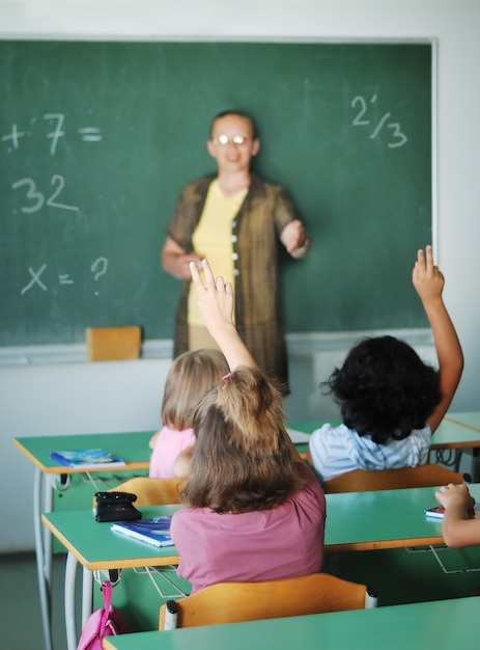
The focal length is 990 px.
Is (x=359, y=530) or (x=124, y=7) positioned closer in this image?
(x=359, y=530)

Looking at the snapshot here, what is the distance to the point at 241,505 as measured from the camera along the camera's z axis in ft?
7.14

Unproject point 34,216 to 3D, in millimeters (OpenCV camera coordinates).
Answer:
(-1026, -541, 4953)

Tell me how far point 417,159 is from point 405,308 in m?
0.83

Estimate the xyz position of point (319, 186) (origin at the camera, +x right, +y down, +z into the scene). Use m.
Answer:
(0.43, -0.75, 5.36)

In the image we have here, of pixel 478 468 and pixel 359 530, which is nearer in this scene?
pixel 359 530

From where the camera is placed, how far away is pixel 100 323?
5070 millimetres

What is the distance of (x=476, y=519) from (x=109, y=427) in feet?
10.4

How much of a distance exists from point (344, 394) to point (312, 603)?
1.28 m

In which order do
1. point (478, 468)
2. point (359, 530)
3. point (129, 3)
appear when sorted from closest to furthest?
point (359, 530)
point (478, 468)
point (129, 3)

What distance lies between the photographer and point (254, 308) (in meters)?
5.23

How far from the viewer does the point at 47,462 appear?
366 cm

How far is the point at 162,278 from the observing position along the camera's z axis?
5.15 metres

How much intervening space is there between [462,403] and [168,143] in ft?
7.28

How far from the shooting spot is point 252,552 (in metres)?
2.16

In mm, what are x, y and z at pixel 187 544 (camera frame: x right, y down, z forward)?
(-117, 484, 2189)

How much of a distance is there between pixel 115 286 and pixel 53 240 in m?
0.39

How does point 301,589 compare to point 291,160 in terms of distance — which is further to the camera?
point 291,160

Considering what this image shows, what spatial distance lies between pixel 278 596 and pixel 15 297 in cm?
321

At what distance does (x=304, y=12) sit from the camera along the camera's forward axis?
523cm

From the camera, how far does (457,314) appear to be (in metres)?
5.60

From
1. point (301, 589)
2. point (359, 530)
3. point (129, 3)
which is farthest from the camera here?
point (129, 3)

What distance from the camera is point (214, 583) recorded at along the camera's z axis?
2.16 meters
